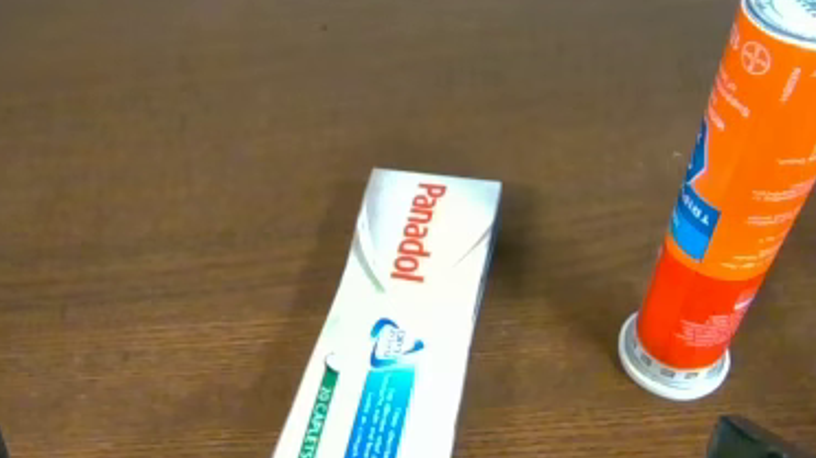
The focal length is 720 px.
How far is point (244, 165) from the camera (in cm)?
33.0
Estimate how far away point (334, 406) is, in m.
0.212
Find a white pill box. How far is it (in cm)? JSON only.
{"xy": [365, 448], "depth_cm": 20.3}
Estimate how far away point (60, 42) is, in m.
0.422
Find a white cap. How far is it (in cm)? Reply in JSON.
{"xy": [681, 384], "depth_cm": 22.7}
